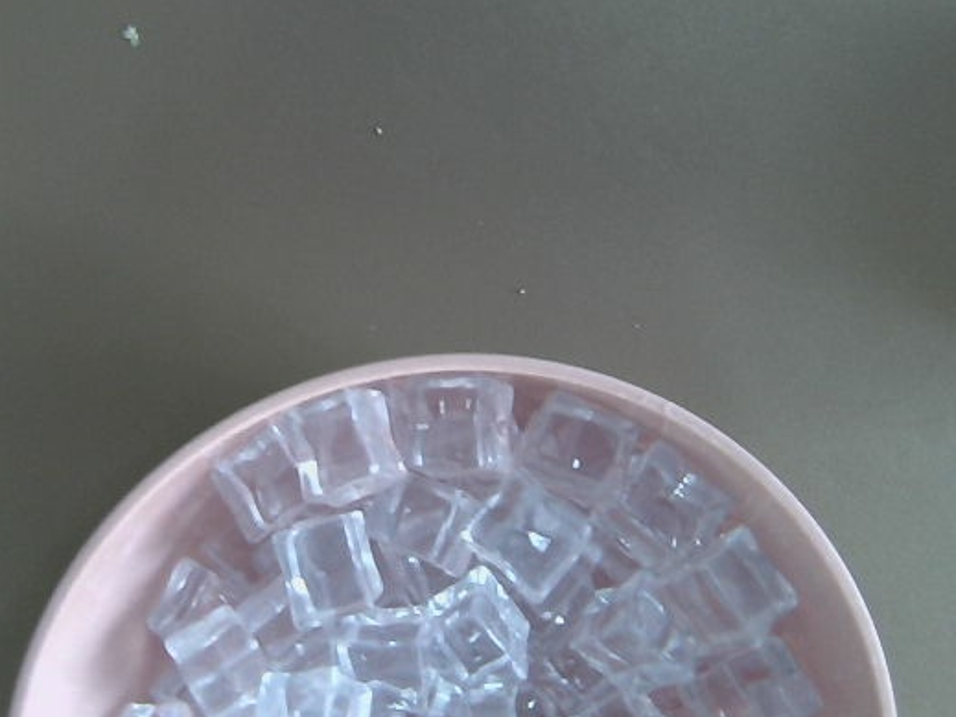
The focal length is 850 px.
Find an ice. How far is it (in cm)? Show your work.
Pixel: (323, 553)
Edge pixels: (314, 520), (341, 612)
Span in the image = sqrt((341 - 314)^2 + (612 - 520)^2) = 96 px
Actual span ≈ 2.4 cm
Distance = focal length * actual span / span in the image = 850 * 2.4 / 96 = 21.2 cm
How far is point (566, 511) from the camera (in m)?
0.21
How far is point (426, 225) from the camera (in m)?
0.28
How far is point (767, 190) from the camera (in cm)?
27.8
